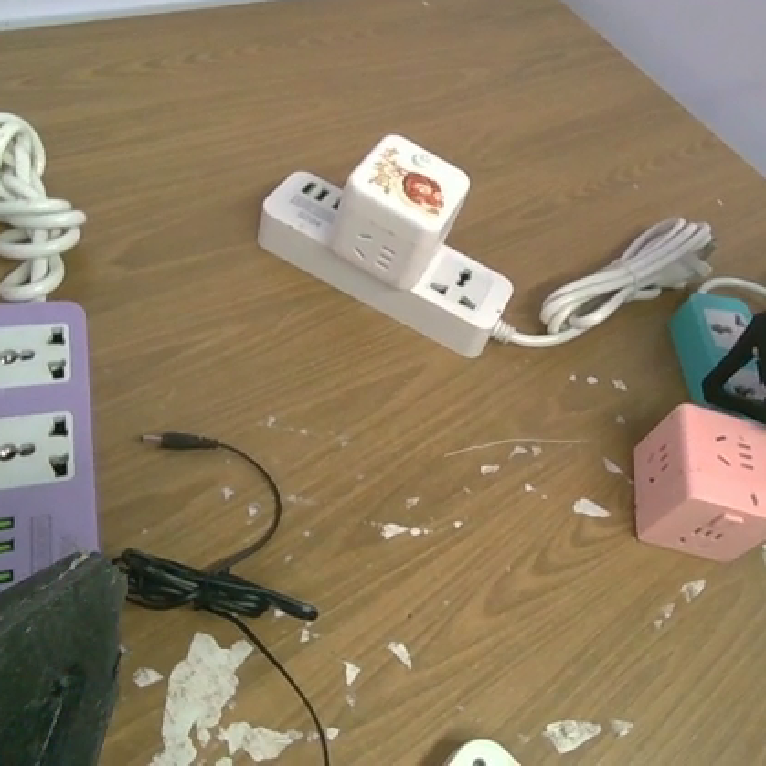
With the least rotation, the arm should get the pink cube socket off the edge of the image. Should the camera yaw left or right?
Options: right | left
left
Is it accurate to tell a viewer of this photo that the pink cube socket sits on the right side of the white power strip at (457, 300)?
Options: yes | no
yes
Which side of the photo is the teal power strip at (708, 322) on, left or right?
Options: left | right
right
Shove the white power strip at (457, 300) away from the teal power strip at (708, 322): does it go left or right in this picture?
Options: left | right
left
